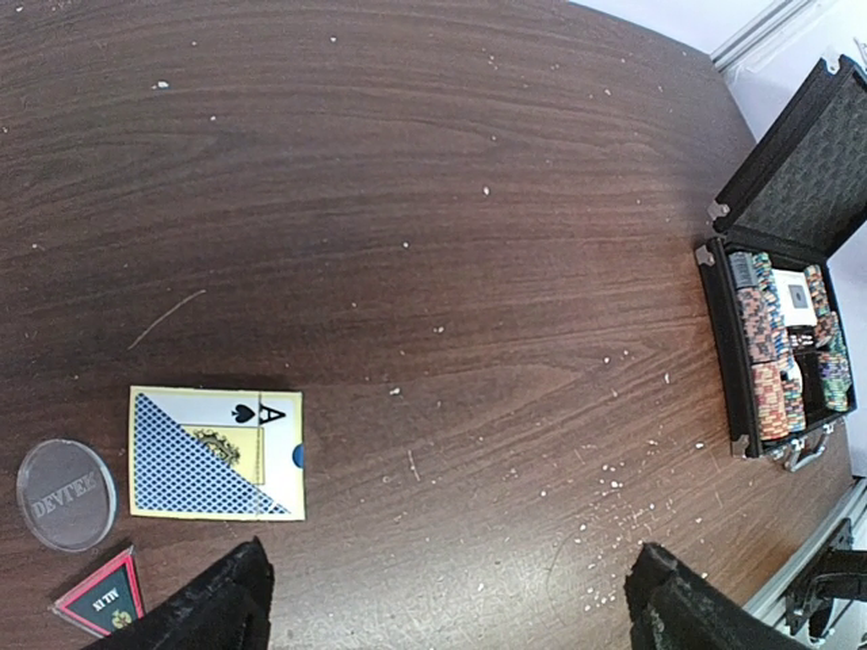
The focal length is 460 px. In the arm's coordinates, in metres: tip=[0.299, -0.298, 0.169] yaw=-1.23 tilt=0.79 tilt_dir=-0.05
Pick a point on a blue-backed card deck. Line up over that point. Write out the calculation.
Blue-backed card deck: at (218, 454)
Going straight down, the gripper lands at: (345, 512)
Error right in the picture ≈ -0.069 m
Error up in the picture ≈ 0.027 m
Picture right, in the arm's axes = (cos(yaw), sin(yaw)) = (cos(-1.23), sin(-1.23)) = (0.334, -0.942)
Picture up, in the arm's axes = (-sin(yaw), cos(yaw)) = (0.942, 0.334)
Move = error right × picture right + error up × picture up = -0.069 × (0.334, -0.942) + 0.027 × (0.942, 0.334) = (0.002, 0.074) m
Target = tip + move = (0.299, -0.298) + (0.002, 0.074) = (0.301, -0.224) m
Distance to move = √(0.002² + 0.074²) = 0.074 m
Lined up to begin with (within 0.02 m)? 0.074 ≥ 0.02, so no
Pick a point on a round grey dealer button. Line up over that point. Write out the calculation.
Round grey dealer button: at (62, 474)
Going straight down, the gripper lands at: (345, 512)
Error right in the picture ≈ -0.162 m
Error up in the picture ≈ 0.003 m
Picture right, in the arm's axes = (cos(yaw), sin(yaw)) = (cos(-1.23), sin(-1.23)) = (0.334, -0.942)
Picture up, in the arm's axes = (-sin(yaw), cos(yaw)) = (0.942, 0.334)
Move = error right × picture right + error up × picture up = -0.162 × (0.334, -0.942) + 0.003 × (0.942, 0.334) = (-0.051, 0.154) m
Target = tip + move = (0.299, -0.298) + (-0.051, 0.154) = (0.248, -0.144) m
Distance to move = √((-0.051)² + 0.154²) = 0.162 m
Lined up to begin with (within 0.02 m)? 0.162 ≥ 0.02, so no
